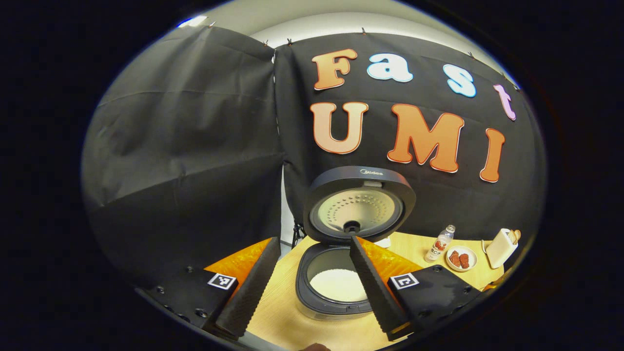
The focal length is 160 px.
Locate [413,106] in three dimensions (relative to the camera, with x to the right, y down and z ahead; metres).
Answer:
(0.449, -0.359, 0.516)

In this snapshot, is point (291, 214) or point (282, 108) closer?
point (282, 108)

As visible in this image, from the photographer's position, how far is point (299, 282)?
0.867 feet

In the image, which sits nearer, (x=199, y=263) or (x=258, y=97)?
(x=199, y=263)

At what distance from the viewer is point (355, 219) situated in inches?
13.50

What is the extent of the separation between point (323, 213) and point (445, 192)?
25.27 inches

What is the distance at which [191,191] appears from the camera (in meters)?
0.477

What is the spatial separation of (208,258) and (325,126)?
1055mm

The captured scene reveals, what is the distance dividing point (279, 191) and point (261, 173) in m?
0.279

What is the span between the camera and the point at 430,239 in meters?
0.571

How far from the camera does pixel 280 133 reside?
99.5 centimetres

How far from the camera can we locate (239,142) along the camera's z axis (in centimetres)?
70.5

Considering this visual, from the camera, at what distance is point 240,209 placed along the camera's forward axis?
78.1 centimetres

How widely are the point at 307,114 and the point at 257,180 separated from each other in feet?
1.788

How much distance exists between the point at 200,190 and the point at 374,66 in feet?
3.458

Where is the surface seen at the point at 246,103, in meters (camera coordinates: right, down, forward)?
(-0.360, -0.464, 0.709)

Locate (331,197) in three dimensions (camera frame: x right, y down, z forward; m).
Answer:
(0.036, 0.042, 0.292)

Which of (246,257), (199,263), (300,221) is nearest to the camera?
(246,257)

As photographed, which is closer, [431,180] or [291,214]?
[431,180]

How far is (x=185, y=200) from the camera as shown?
445 mm

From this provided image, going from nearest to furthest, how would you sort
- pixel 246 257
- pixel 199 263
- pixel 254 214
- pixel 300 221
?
pixel 246 257 < pixel 199 263 < pixel 254 214 < pixel 300 221

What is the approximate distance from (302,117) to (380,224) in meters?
0.849

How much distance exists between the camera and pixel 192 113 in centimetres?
44.2
